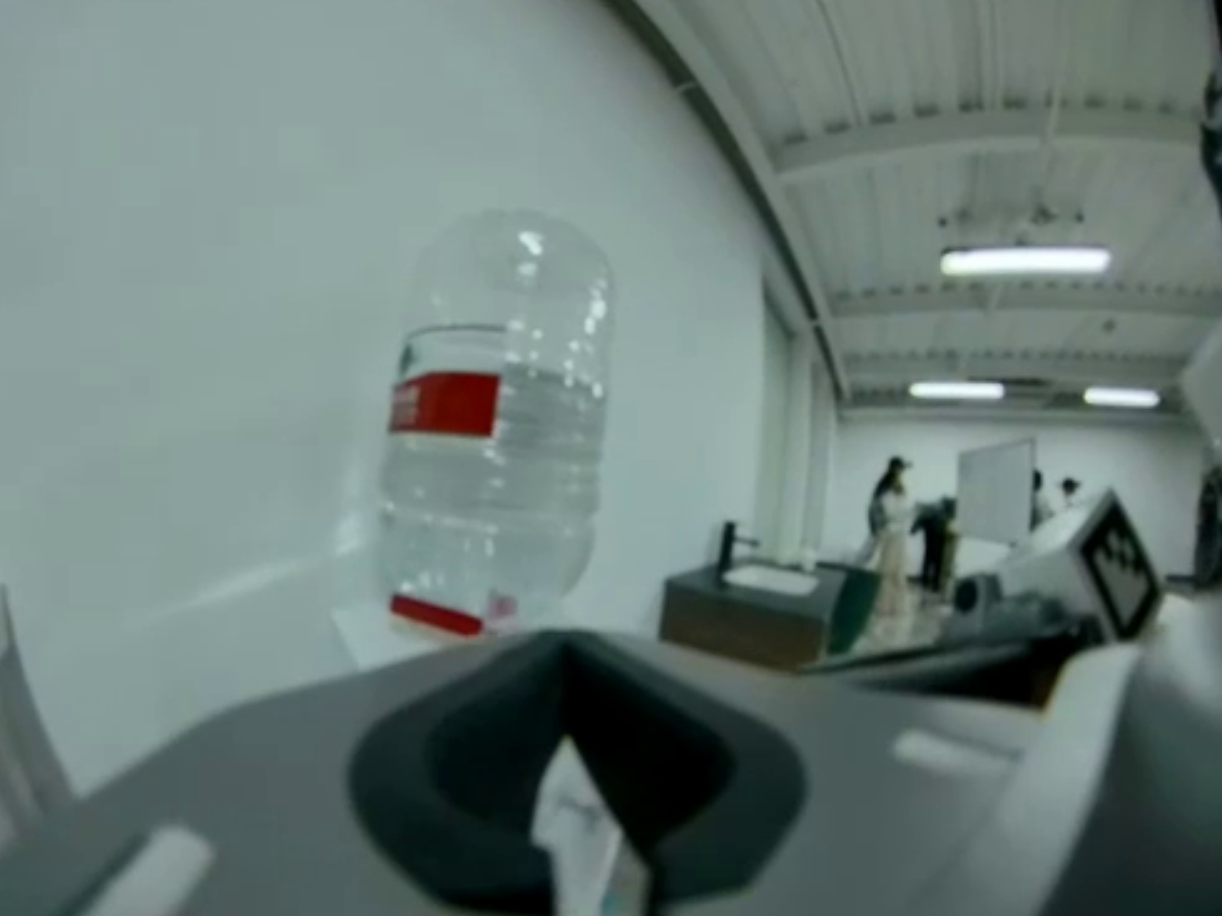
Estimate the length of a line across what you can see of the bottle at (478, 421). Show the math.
True size ≈ 20.3 cm
Edge pixels: (391, 415), (602, 431)
Apparent size = √((602 − 391)² + (431 − 415)²) = 212 px
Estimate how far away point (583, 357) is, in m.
0.36
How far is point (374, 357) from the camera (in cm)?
48.8
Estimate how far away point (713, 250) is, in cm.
130.4
